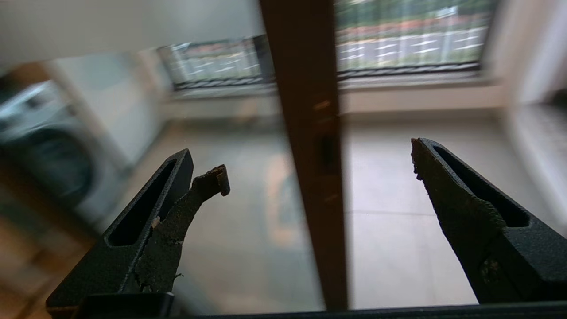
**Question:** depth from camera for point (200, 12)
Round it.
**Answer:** roughly 114 centimeters

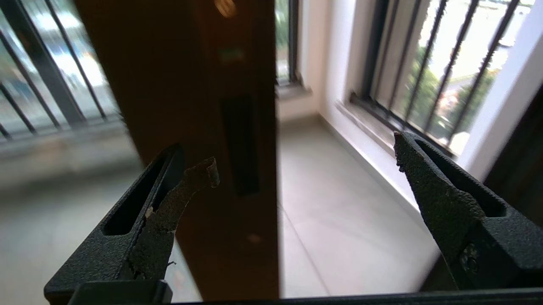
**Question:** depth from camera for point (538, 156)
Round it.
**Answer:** roughly 37 centimeters

